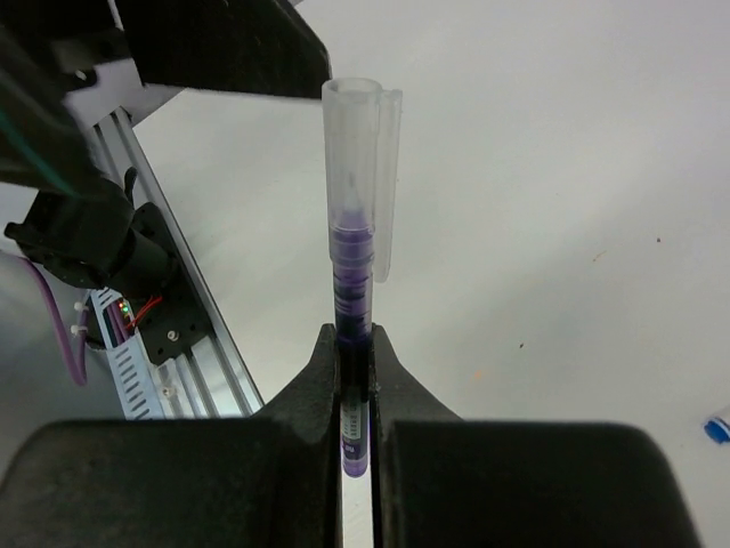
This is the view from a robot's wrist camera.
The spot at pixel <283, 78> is 29.1 centimetres above the table.
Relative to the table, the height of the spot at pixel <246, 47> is 29.6 centimetres.
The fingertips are 22.6 centimetres off the table.
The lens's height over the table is 36.4 centimetres.
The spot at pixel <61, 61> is 29.9 centimetres above the table.
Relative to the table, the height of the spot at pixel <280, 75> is 29.2 centimetres.
